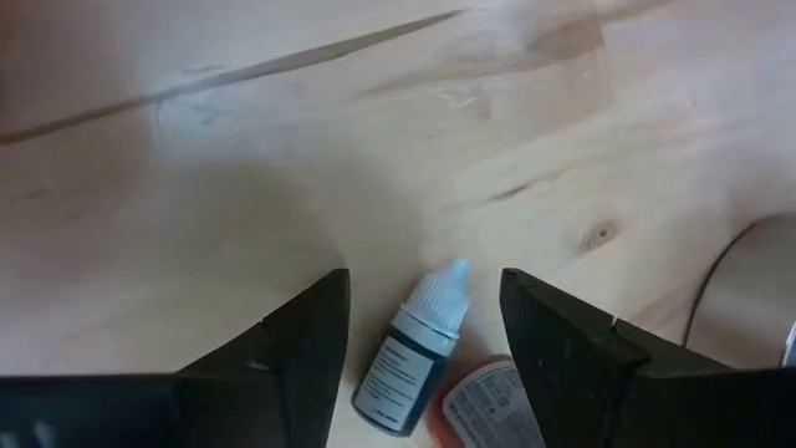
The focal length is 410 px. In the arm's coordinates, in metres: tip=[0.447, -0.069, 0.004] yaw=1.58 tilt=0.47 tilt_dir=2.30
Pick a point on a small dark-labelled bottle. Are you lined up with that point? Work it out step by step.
Small dark-labelled bottle: at (411, 351)
Spot straight below the gripper: (434, 290)
Error right in the image ≈ -0.008 m
Error up in the image ≈ -0.014 m
Image right, in the arm's axes = (cos(yaw), sin(yaw)) = (cos(1.58), sin(1.58)) = (-0.009, 1.000)
Image up, in the arm's axes = (-sin(yaw), cos(yaw)) = (-1.000, -0.009)
Move = error right × image right + error up × image up = -0.008 × (-0.009, 1.000) + (-0.014) × (-1.000, -0.009) = (0.014, -0.008) m
Goal = tip + move = (0.447, -0.069) + (0.014, -0.008) = (0.461, -0.077) m
Distance to move = √(0.014² + (-0.008)²) = 0.016 m
Lined up (within 0.02 m)? 0.016 < 0.02, so yes
